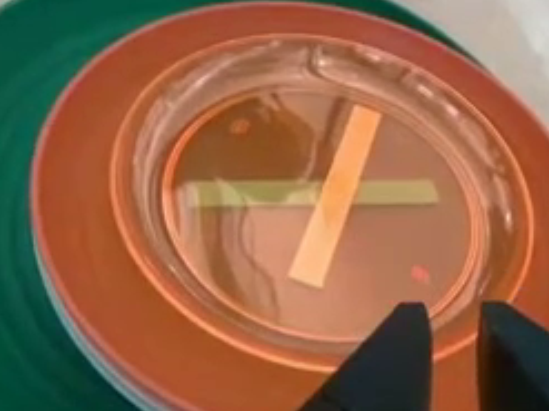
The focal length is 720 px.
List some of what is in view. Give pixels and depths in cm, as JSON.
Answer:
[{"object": "small translucent orange plate", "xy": [321, 214], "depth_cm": 28.0}]

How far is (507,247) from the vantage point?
26.5cm

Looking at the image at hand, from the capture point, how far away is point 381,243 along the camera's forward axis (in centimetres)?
27.4

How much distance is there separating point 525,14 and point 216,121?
24.6 centimetres

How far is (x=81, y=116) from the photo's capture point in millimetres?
264

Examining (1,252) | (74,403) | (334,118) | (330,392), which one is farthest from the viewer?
(334,118)

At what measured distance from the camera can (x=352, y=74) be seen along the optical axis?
31.7 centimetres

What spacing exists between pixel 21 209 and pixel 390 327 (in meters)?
0.217

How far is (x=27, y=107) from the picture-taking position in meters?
0.302

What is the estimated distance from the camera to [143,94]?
0.280 meters

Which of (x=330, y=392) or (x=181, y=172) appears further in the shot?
(x=181, y=172)

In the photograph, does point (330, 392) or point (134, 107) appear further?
point (134, 107)

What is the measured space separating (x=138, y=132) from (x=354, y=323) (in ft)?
0.342

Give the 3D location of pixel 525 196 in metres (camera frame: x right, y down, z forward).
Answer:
(0.100, -0.004, 0.276)

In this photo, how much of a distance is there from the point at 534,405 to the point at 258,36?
255 mm

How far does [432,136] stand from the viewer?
30.5 cm

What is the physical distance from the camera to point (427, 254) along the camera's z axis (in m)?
0.271

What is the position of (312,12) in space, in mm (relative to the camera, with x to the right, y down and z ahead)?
(18, -85, 318)
